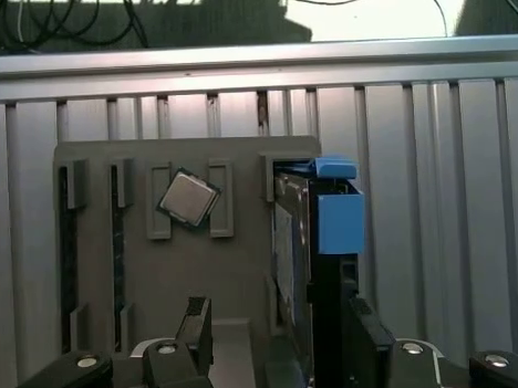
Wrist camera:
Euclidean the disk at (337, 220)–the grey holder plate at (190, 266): 7.1 inches
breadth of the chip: 1.5 inches
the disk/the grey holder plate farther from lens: the grey holder plate
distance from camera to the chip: 12.9 inches
